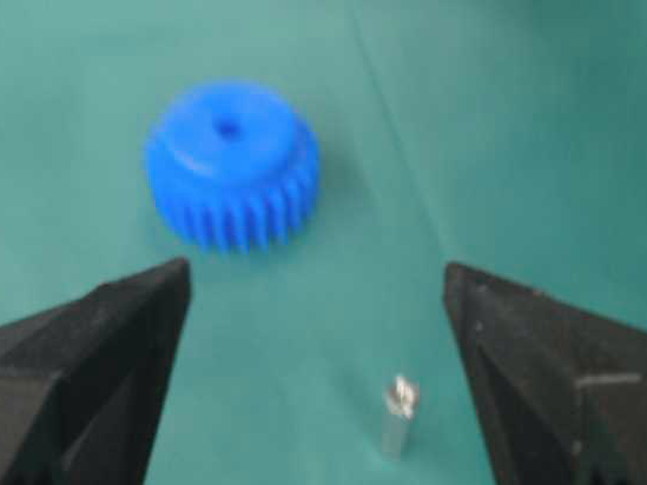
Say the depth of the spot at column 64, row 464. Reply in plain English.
In this image, the depth of the spot at column 64, row 464 is roughly 9.6 cm.
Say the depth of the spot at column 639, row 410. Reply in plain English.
In this image, the depth of the spot at column 639, row 410 is roughly 8.9 cm.
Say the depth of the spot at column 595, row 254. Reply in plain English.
In this image, the depth of the spot at column 595, row 254 is roughly 35.0 cm.
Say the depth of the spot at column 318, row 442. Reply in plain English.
In this image, the depth of the spot at column 318, row 442 is roughly 29.4 cm.
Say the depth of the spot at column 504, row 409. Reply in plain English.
In this image, the depth of the spot at column 504, row 409 is roughly 12.8 cm.
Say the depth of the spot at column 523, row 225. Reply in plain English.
In this image, the depth of the spot at column 523, row 225 is roughly 36.2 cm.
